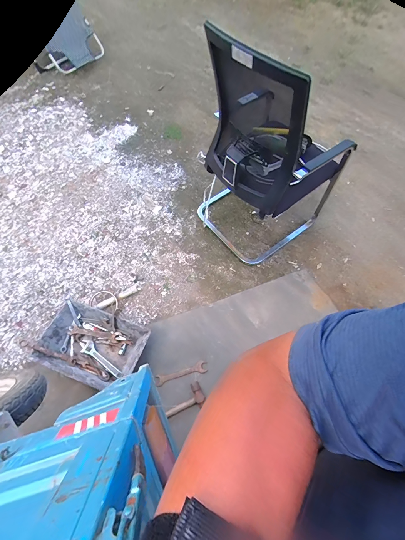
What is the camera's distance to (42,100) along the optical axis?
2124 mm

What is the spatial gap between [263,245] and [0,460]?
1402mm

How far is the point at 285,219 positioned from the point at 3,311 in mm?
1637

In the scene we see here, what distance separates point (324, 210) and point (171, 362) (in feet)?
3.904

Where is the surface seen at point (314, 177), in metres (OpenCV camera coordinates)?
(0.467, -0.387, 1.062)

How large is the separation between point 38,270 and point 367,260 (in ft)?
6.038

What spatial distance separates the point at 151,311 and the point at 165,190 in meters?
0.876

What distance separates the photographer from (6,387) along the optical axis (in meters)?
0.760

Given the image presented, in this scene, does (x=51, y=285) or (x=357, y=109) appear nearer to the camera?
(x=51, y=285)

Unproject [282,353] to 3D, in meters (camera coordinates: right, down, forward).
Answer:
(0.062, 0.064, 0.197)

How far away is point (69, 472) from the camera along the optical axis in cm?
29.0

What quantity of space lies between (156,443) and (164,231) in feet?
4.025

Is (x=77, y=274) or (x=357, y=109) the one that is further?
(x=357, y=109)

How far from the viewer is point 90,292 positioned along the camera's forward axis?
139.3cm

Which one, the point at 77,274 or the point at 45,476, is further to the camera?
the point at 77,274

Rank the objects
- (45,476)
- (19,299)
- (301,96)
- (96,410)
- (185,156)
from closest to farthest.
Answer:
(45,476) < (96,410) < (301,96) < (19,299) < (185,156)

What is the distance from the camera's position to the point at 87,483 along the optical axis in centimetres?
26.5

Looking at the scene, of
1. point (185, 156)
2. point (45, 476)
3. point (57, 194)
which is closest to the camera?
point (45, 476)

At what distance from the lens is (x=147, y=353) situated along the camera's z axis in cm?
123.3

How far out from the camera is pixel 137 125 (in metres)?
2.020

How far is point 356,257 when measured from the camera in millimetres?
1419

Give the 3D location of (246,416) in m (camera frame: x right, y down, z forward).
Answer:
(0.030, 0.098, 0.169)

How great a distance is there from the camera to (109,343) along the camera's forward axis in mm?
1247
